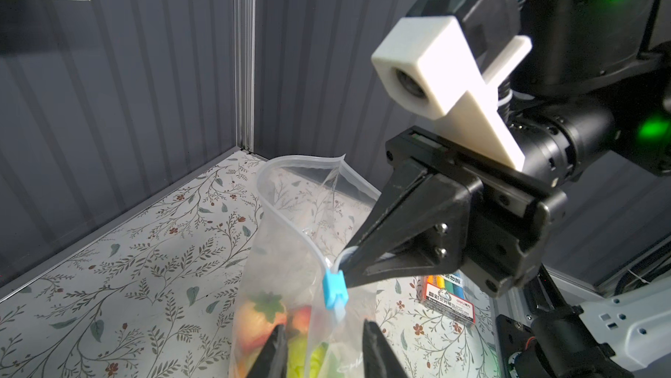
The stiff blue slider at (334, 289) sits 3 centimetres from the gripper's fingertips.
